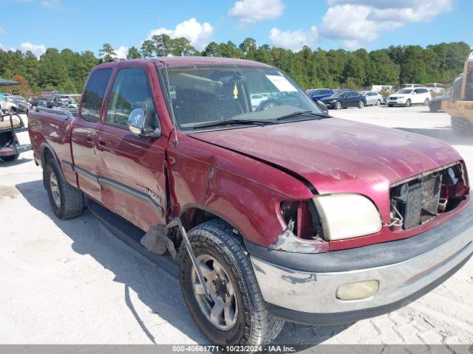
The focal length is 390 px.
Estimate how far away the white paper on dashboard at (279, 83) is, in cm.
394.3
